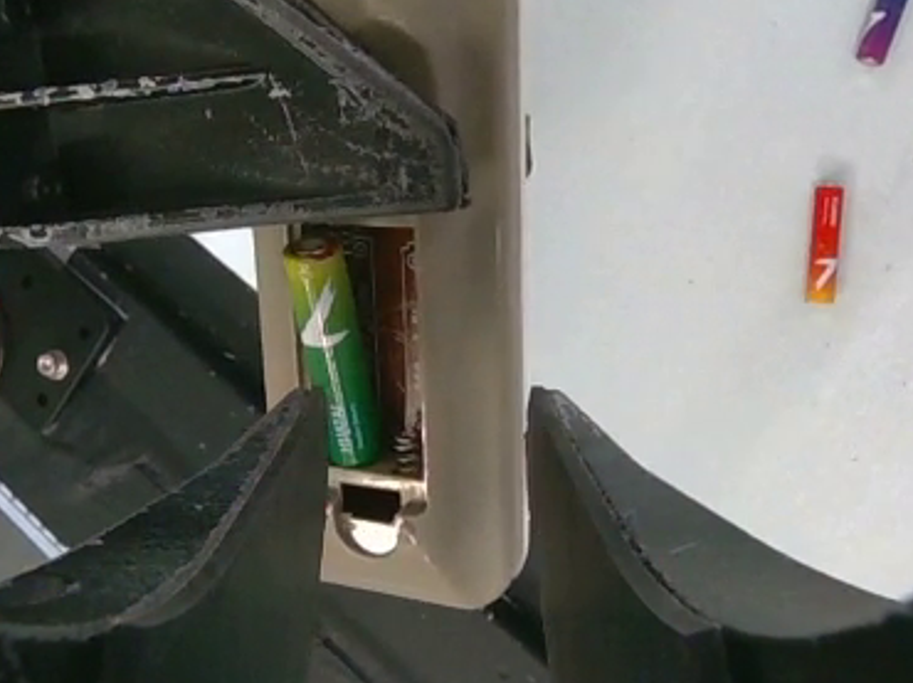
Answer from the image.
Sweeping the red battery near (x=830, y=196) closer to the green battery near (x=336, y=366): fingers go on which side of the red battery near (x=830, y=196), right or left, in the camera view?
Right.
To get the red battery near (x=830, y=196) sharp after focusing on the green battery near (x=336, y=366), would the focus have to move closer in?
No.
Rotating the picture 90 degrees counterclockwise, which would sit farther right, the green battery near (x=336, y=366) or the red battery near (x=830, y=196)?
The green battery.
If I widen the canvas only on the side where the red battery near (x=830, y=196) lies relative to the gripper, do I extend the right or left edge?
Right.
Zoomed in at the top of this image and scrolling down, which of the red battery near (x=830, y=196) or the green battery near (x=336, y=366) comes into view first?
The red battery.
